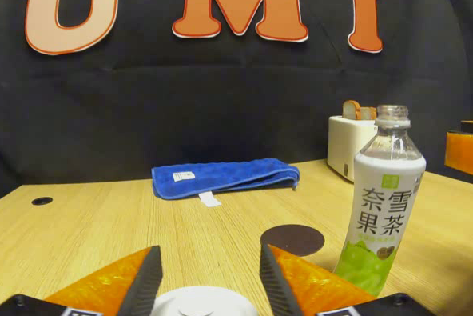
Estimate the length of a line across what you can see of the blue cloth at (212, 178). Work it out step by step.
True span ~ 35.5 cm
Opposite edges: (152, 184), (298, 170)
Span in pixels = sqrt((298 - 152)**2 + (184 - 170)**2) = 147 px
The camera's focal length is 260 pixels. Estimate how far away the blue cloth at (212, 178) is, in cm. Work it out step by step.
Depth = focal length * true span / span in pixels = 260 * 35.5 / 147 = 62.8 cm
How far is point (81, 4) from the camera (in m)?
0.53
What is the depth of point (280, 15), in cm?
57.6
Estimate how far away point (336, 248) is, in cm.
30.5
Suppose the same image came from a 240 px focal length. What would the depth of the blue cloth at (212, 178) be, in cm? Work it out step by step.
Depth = focal length * true span / span in pixels = 240 * 35.5 / 147 = 58.0 cm
